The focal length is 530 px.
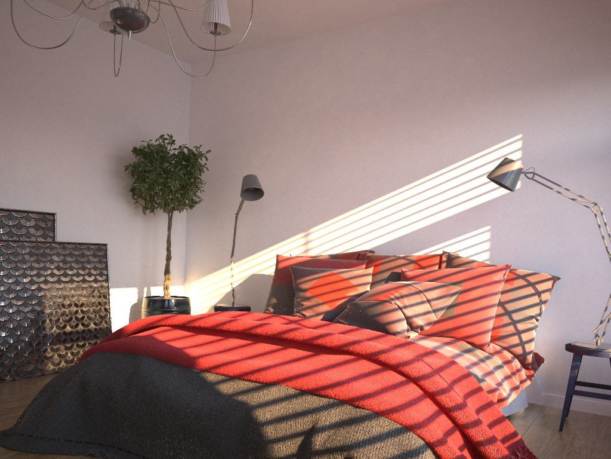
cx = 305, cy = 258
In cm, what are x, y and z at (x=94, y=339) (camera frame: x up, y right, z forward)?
(-66, -173, 434)

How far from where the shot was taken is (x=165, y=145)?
4.93 metres

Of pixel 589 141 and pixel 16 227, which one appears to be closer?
pixel 589 141

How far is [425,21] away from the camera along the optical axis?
411 centimetres

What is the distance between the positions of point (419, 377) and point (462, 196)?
226cm

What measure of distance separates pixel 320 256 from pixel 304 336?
6.71 ft

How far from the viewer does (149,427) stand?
2327 millimetres

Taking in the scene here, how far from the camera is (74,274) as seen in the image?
13.9ft

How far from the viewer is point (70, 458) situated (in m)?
2.43

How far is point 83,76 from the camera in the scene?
4471 mm

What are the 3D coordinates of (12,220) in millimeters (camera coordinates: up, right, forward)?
(285, -2176, 3928)

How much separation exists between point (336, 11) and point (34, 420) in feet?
11.7

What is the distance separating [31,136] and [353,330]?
3114 millimetres

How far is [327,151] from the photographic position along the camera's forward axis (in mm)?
4579

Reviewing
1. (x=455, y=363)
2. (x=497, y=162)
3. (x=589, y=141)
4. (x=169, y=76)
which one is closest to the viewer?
(x=455, y=363)

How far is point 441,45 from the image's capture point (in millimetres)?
4039

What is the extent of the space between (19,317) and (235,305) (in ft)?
5.60

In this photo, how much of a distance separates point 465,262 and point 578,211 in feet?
2.62

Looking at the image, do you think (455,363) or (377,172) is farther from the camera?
(377,172)

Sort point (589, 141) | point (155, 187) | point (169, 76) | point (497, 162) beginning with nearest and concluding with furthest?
point (589, 141), point (497, 162), point (155, 187), point (169, 76)

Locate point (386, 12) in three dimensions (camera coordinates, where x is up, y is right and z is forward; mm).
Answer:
(1951, 647, 4200)

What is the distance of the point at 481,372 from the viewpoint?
8.89 feet
